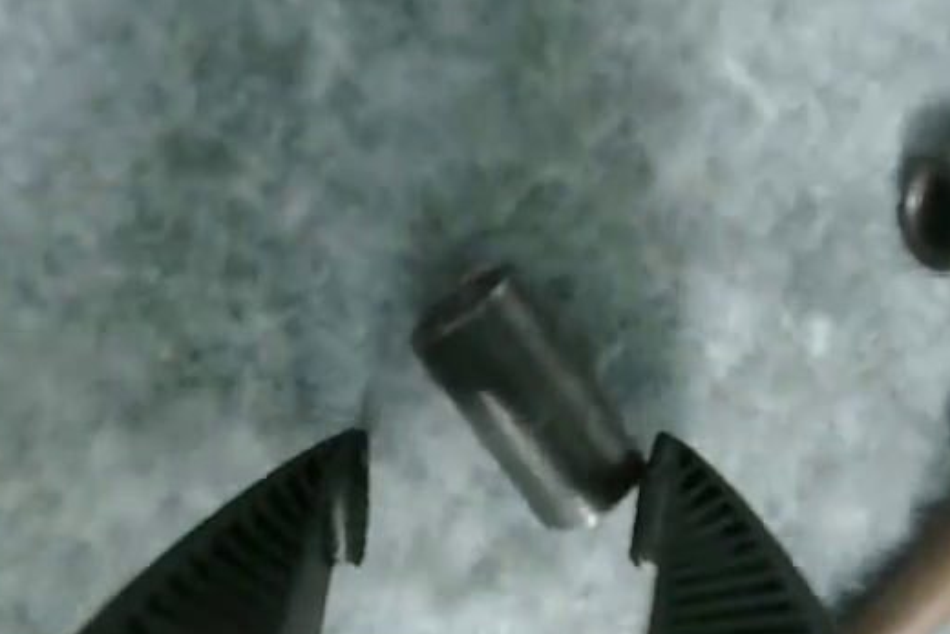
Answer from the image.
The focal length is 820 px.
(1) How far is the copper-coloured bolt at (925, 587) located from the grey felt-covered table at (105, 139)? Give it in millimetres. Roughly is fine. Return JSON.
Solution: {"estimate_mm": 145}
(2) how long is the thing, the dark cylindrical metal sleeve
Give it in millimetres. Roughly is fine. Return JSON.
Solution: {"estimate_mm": 39}
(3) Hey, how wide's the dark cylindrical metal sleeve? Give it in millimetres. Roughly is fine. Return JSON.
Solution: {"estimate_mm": 18}
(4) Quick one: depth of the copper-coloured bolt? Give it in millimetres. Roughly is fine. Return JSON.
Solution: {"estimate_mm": 133}
